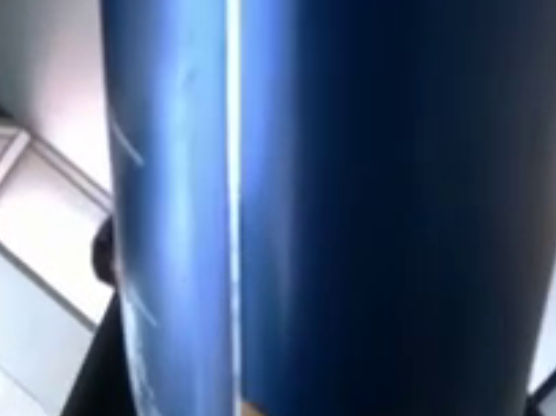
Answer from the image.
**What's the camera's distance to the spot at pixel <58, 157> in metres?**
3.97

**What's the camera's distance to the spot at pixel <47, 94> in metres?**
3.96

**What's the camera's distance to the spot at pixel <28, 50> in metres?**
3.95

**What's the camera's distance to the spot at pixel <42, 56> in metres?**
3.94

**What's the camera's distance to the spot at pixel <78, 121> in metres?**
3.94

